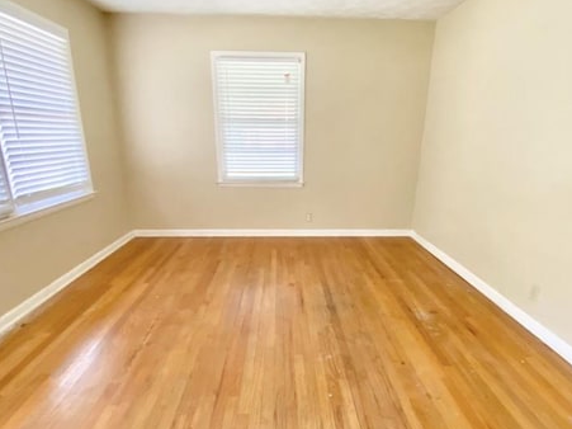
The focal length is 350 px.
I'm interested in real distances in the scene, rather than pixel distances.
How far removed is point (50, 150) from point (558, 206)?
386 centimetres

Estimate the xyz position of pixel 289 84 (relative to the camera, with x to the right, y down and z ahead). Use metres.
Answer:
(0.05, -1.51, 4.21)

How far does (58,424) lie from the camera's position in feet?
5.37

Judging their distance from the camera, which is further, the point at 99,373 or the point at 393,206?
the point at 393,206

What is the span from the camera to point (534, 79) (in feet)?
8.12

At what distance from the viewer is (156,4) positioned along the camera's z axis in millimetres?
3706

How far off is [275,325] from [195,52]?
3.22m

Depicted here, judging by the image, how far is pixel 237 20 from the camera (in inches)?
159

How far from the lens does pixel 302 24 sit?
160 inches

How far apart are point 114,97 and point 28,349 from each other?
300cm

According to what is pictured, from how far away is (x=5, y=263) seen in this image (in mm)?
2498

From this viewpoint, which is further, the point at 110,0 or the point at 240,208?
the point at 240,208

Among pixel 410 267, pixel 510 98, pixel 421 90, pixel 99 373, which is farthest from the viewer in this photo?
pixel 421 90

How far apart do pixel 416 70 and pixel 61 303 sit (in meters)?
4.34

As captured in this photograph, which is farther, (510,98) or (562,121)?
(510,98)

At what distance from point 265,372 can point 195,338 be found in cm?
60

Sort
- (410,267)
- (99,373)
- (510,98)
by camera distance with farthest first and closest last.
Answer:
(410,267) > (510,98) > (99,373)

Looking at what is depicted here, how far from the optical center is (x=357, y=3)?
3527mm

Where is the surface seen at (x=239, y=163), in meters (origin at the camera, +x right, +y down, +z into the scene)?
(-0.57, -0.63, 4.42)

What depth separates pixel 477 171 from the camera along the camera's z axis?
316 centimetres

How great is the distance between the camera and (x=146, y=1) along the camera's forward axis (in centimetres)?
364

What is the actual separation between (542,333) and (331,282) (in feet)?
5.26

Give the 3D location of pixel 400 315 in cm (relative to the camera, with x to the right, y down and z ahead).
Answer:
(87, 77, 262)
